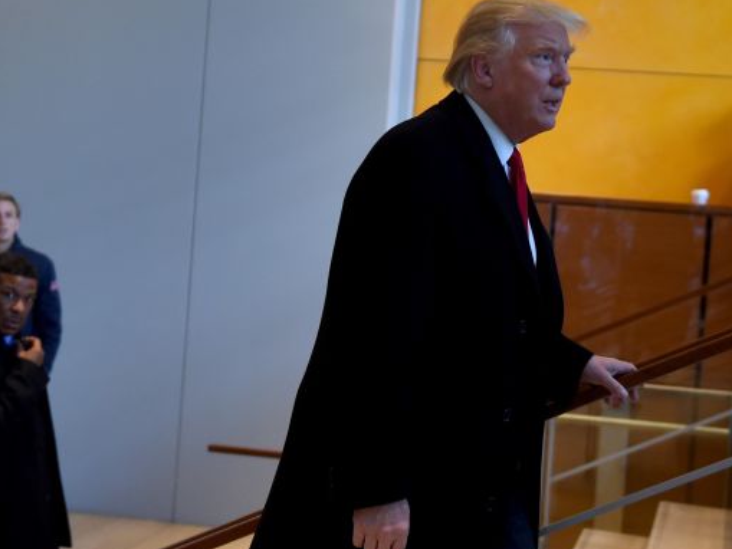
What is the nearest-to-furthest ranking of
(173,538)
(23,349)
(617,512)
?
(23,349), (617,512), (173,538)

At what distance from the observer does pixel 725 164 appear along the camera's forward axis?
5.22 metres

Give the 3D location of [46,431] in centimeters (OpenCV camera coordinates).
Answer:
(-93, 46, 377)

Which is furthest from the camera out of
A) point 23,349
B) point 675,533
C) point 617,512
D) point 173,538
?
point 173,538

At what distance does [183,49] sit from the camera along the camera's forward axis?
623cm

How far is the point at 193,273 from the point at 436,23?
167cm

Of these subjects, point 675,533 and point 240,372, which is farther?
point 240,372

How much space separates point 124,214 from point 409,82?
5.07 ft

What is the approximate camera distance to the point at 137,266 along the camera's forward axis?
20.8 feet

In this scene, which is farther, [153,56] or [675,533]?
[153,56]

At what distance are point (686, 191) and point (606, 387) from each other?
10.5ft

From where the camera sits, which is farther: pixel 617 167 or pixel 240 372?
pixel 240 372

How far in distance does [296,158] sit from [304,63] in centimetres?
44

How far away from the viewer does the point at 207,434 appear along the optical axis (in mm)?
6290

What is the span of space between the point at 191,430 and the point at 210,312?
59 cm

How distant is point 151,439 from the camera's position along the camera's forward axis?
6.39m

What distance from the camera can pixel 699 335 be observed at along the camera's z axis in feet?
15.0

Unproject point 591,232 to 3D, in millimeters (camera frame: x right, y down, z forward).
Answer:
(858, -161, 4887)

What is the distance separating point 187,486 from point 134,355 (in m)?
0.69

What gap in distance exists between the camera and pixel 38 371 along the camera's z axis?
11.1ft

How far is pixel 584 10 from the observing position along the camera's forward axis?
540 centimetres

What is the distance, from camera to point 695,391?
15.0ft

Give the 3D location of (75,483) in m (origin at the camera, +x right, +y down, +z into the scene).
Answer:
(-1.46, 1.05, 6.51)
